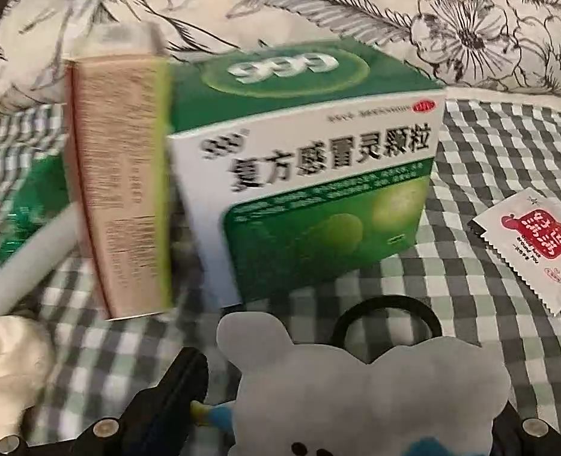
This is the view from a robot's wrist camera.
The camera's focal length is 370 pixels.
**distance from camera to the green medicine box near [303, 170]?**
Approximately 11.1 centimetres.

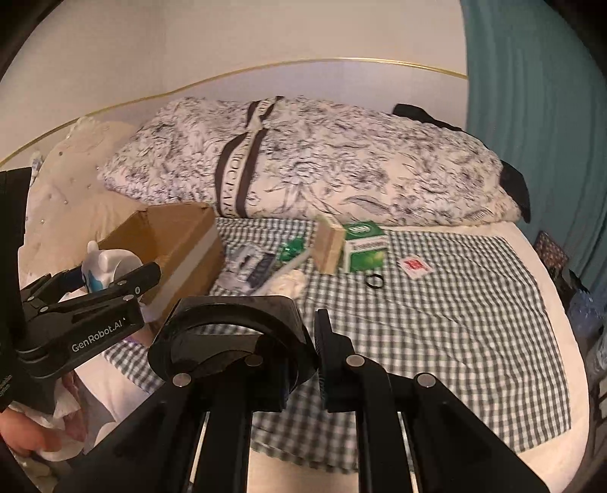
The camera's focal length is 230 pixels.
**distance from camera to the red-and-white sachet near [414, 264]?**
Approximately 47.2 centimetres.

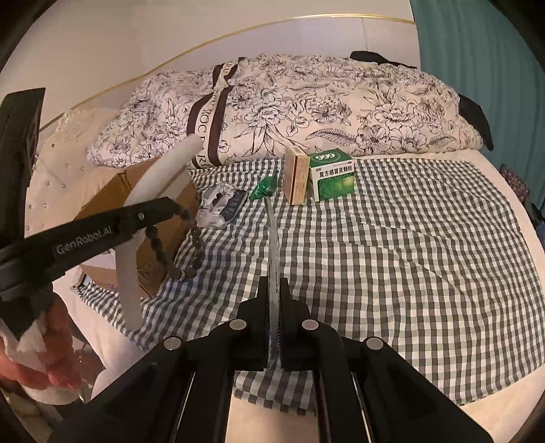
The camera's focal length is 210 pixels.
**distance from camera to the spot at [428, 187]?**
Approximately 36.2 centimetres.

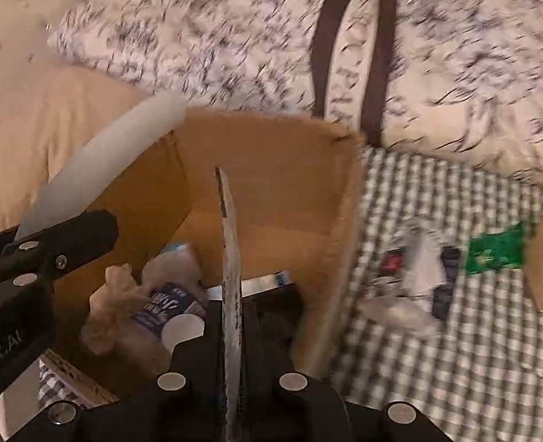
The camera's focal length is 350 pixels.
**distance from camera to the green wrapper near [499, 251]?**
Approximately 31.8 centimetres.

